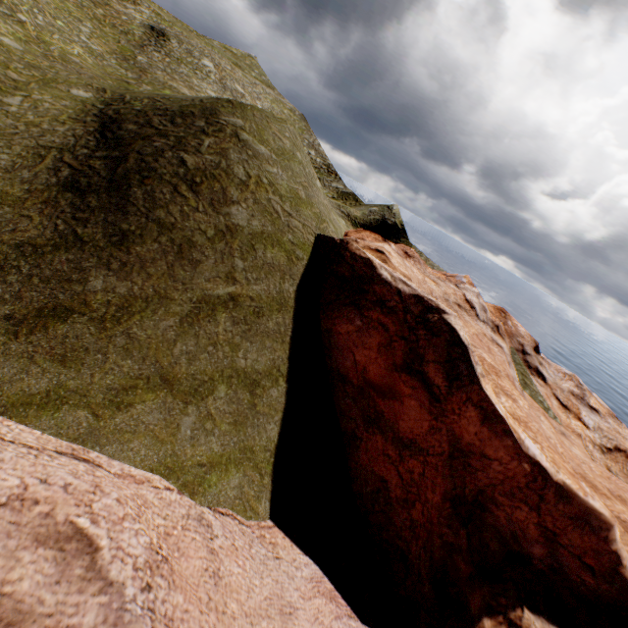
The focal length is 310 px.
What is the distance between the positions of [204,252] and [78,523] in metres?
11.1

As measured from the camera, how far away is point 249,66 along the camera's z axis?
66.4 metres

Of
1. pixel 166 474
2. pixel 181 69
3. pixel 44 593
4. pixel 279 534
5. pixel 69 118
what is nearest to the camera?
pixel 44 593

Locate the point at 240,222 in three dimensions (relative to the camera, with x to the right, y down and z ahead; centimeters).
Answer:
(-392, -492, 1684)

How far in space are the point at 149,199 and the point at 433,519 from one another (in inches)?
780

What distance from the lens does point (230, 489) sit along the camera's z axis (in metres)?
12.6

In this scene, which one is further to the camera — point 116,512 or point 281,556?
point 281,556

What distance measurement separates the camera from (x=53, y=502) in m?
8.28

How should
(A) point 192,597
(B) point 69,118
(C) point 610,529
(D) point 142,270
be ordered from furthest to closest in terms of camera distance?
(B) point 69,118 > (C) point 610,529 > (D) point 142,270 > (A) point 192,597

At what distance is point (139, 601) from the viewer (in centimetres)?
790

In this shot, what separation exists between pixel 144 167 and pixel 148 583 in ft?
55.3

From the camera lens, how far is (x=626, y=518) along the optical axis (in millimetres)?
17875

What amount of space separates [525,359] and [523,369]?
68.3 inches

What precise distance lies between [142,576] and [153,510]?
196 cm

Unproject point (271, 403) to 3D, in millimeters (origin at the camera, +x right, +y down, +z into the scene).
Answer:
(-2067, 4347, 15203)

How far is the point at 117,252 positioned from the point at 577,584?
26.6 m

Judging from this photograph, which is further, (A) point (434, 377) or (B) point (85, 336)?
(A) point (434, 377)

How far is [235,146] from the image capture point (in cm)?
1822

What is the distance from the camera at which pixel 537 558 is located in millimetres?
14828

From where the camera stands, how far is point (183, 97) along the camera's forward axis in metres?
21.5

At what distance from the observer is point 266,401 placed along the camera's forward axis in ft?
49.5

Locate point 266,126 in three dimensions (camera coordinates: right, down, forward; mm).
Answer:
(-3197, -12623, 21094)

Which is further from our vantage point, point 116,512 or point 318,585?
point 318,585
